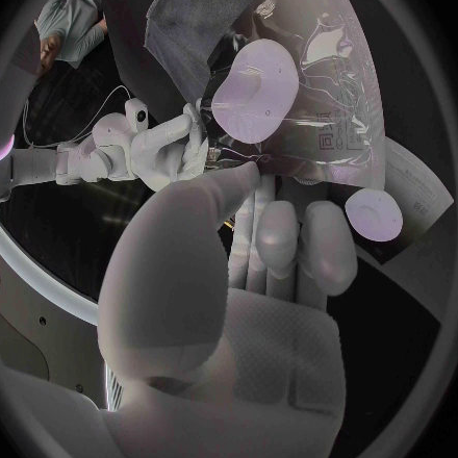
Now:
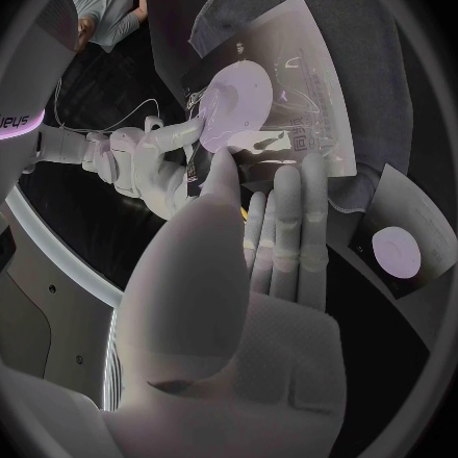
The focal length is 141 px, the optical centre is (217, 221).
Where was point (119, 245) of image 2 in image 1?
[102, 264]
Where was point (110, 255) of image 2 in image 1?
[95, 276]
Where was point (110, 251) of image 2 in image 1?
[95, 271]
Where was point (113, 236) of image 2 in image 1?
[96, 256]
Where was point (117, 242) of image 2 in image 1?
[100, 261]
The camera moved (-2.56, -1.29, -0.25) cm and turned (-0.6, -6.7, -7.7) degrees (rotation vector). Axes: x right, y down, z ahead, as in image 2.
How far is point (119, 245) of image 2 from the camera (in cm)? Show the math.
In image 1: (102, 264)
Lens distortion: too large to triangulate
Depth ≈ 117.9 cm
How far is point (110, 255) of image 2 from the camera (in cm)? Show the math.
In image 1: (95, 276)
Lens distortion: too large to triangulate
Depth ≈ 118.7 cm
